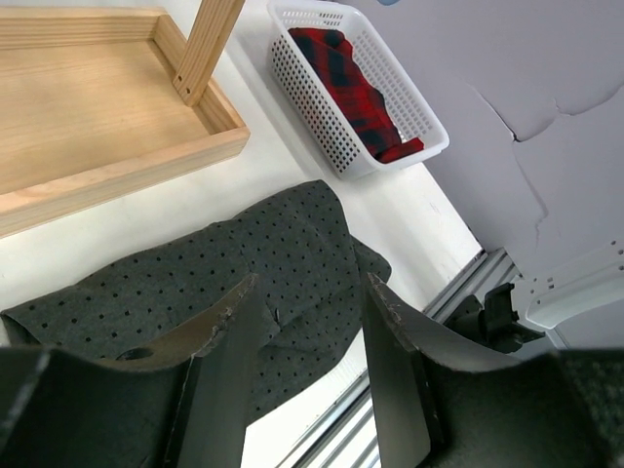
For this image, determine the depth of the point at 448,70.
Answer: 0.812 metres
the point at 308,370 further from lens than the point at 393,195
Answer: no
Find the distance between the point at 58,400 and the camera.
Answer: 0.037 metres
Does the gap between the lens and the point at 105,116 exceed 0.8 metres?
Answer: no
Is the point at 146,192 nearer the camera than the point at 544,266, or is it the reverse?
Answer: the point at 146,192
